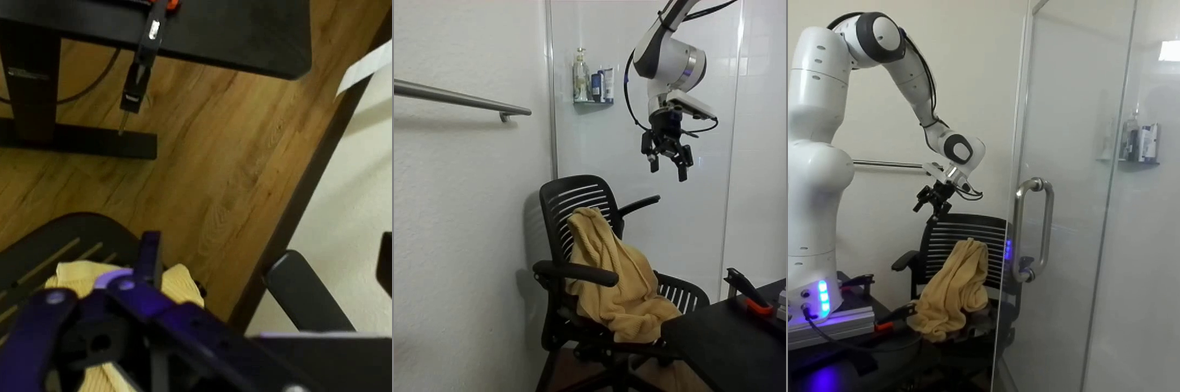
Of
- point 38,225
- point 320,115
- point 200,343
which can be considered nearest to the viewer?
point 200,343

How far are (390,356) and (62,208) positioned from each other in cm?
105.1

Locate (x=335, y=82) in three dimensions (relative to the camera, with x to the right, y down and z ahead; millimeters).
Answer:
(492, -400, 1408)

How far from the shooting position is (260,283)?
1142mm

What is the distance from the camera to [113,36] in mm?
451

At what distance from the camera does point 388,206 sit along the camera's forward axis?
34.88 inches

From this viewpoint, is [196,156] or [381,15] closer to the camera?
[196,156]

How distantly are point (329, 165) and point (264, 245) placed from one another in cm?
32.6

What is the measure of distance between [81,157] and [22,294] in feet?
1.94

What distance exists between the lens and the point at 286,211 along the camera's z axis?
4.146ft

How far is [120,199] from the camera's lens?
1.11m

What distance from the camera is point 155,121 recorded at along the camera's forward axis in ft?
3.84

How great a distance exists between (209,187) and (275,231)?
0.25 meters

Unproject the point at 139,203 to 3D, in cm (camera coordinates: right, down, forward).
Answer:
(-16.1, 2.3, 112.8)

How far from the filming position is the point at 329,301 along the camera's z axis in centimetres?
43.3

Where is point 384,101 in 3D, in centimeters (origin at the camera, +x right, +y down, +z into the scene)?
(56.5, -28.3, 119.4)

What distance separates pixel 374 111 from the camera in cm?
121.1

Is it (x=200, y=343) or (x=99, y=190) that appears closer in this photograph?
(x=200, y=343)

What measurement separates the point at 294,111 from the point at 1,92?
883 millimetres

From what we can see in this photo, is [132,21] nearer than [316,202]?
Yes

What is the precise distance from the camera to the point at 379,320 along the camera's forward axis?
70.5 cm

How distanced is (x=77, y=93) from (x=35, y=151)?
0.646ft

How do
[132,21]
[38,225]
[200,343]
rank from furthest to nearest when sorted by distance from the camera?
[38,225] → [132,21] → [200,343]
